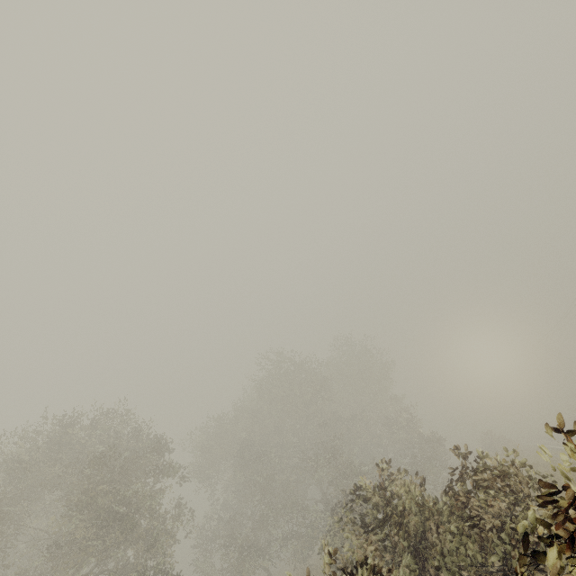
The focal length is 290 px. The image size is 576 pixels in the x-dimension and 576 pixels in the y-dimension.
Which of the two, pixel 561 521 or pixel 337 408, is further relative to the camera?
pixel 337 408

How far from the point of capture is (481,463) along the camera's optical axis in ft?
20.8

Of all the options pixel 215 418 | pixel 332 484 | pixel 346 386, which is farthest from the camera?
pixel 346 386

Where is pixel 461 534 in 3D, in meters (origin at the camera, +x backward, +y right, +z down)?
(-5.63, 3.39, 4.81)

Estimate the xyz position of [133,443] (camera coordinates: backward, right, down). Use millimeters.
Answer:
(-16141, -8650, 8701)

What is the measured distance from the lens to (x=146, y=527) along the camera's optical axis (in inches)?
486

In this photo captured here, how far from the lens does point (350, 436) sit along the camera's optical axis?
28.3 metres

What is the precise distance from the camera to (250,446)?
80.0 feet

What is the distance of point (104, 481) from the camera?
44.4 ft

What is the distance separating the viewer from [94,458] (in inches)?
491

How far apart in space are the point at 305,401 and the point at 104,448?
15695 millimetres

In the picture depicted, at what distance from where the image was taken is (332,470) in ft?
72.8

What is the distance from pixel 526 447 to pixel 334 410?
2802 cm

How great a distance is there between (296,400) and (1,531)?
63.5 feet

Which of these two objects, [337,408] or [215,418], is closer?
[215,418]

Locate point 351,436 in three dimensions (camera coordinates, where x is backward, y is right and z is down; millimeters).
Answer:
(-27062, 5962, 13996)

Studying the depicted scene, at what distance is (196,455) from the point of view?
28.6m

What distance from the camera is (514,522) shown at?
5.05 metres

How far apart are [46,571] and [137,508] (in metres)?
6.02

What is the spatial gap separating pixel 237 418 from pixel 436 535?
2369 centimetres

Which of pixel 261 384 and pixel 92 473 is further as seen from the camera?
pixel 261 384

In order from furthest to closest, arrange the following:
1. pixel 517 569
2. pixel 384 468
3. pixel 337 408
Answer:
pixel 337 408 > pixel 384 468 > pixel 517 569

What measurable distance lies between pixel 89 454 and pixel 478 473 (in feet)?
55.1
